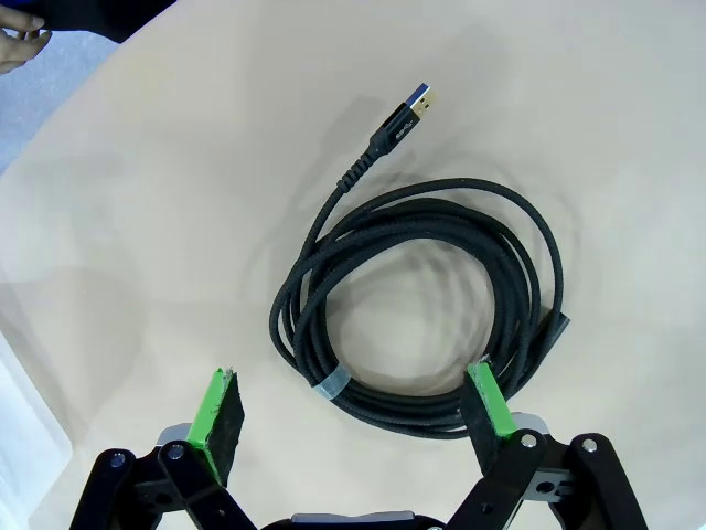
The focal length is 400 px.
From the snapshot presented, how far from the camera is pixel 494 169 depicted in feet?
0.605

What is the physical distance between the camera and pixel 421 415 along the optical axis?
0.654 feet

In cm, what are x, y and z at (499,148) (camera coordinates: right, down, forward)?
(7.2, -6.0, 18.2)

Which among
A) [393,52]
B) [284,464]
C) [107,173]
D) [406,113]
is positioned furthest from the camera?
[284,464]

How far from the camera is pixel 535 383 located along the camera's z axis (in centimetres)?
20.6

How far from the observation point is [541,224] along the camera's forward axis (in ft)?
0.548

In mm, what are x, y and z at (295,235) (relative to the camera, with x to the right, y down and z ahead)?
(-28, -18, 198)

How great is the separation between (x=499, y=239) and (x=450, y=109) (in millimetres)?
67

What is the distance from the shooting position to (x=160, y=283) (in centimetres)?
21.0

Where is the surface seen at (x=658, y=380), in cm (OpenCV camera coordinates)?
(20.0, 7.1, 20.0)

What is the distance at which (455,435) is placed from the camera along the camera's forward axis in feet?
0.648

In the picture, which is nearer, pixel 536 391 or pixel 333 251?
pixel 333 251

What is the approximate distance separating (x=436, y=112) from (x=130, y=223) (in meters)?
0.176

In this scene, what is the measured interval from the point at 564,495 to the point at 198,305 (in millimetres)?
194

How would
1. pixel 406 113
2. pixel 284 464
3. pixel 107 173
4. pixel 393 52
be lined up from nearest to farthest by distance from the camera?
pixel 406 113 → pixel 393 52 → pixel 107 173 → pixel 284 464

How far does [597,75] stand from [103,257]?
0.301 meters

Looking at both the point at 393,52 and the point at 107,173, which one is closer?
the point at 393,52

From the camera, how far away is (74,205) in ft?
0.670

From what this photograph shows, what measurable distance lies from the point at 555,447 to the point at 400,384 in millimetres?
122

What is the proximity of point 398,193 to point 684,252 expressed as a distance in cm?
18.2

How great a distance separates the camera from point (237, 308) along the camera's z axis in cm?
20.9

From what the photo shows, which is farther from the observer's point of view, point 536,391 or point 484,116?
point 536,391

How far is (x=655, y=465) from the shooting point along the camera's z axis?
0.702 ft
